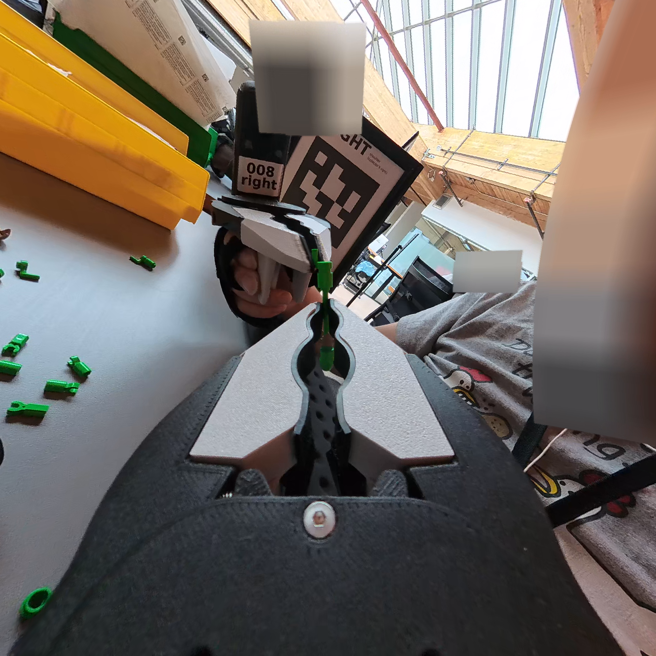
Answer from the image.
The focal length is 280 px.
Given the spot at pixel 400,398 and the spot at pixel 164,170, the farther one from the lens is the spot at pixel 164,170.
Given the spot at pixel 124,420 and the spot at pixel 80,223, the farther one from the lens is the spot at pixel 80,223.
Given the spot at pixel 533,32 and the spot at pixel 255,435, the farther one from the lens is the spot at pixel 533,32.
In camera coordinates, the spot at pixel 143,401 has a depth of 18.4cm.
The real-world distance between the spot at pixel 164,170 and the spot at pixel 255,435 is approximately 40.2cm.
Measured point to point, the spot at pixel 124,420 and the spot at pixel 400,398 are 17.3cm apart.
